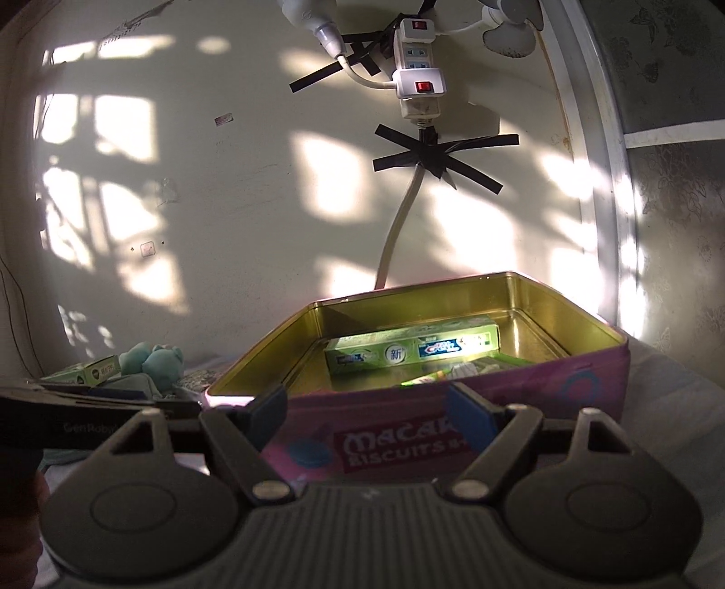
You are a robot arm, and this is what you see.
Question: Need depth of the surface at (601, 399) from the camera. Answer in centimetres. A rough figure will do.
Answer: 18cm.

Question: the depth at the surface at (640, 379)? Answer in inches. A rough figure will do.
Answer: 9in.

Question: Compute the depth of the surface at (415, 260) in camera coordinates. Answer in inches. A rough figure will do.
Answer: 20in.

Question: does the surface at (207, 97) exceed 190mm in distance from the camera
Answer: Yes.

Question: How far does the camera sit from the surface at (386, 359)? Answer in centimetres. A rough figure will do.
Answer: 39cm.

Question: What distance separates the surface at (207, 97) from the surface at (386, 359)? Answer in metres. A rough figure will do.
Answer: 0.51m.

